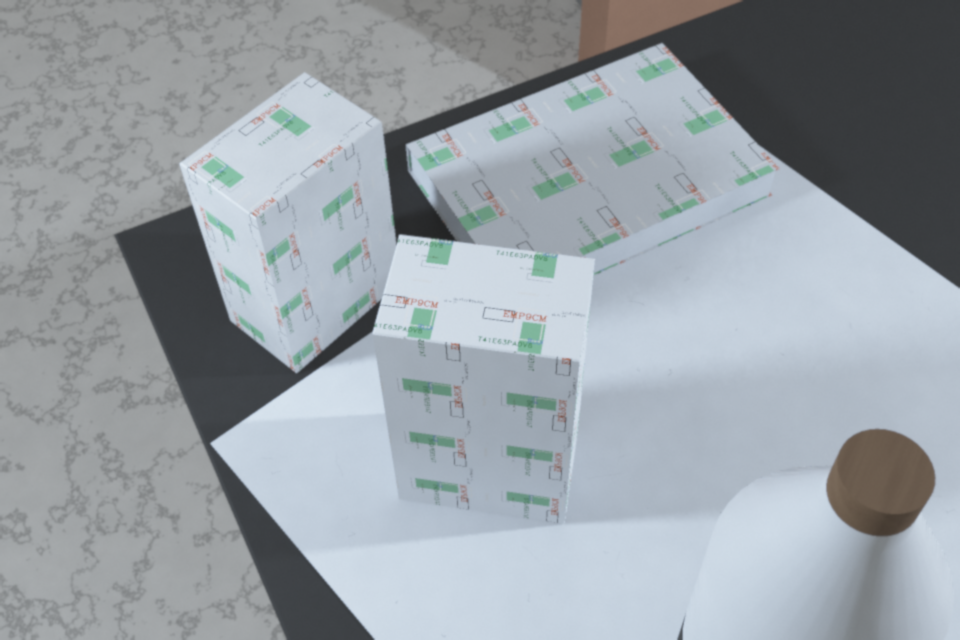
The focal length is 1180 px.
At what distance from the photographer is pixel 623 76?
87.7 centimetres

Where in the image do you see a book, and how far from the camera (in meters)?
(594, 165), 0.826 meters

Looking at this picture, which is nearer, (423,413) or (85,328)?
(423,413)

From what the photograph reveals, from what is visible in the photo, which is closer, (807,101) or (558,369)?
(558,369)

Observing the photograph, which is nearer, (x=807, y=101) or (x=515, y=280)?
(x=515, y=280)

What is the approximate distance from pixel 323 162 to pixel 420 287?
0.12 meters

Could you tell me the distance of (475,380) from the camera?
585 millimetres

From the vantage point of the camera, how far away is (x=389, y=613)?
2.190 feet

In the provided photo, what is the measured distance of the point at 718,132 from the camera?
0.84 m

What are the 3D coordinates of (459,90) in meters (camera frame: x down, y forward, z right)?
(-0.441, 2.263, -0.039)

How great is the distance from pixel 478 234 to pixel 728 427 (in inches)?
8.17

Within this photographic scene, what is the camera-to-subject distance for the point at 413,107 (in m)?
2.24

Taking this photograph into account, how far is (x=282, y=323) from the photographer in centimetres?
72.0

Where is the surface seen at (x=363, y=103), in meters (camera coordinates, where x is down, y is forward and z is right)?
(-0.413, 2.247, -0.222)

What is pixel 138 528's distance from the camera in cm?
173.9

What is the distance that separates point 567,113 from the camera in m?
0.86

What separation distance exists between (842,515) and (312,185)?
0.38m

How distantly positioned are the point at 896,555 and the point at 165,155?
1.97 m
